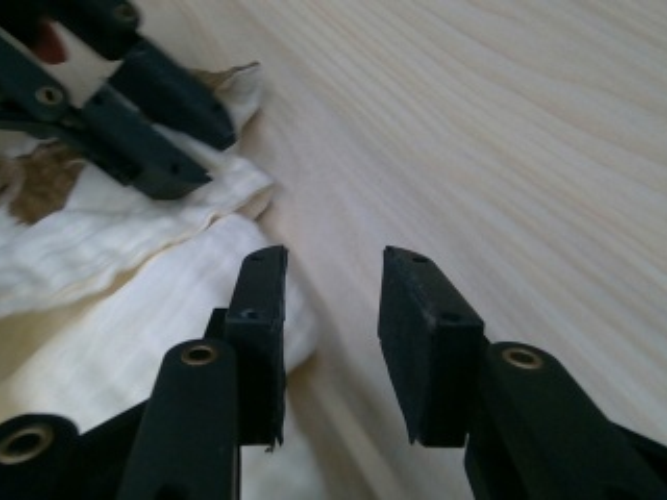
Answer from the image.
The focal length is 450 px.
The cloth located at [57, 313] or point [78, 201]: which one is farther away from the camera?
Point [78, 201].
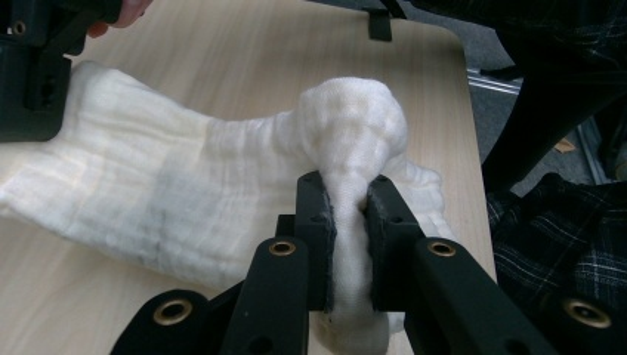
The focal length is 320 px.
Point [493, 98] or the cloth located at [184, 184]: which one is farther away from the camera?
Point [493, 98].
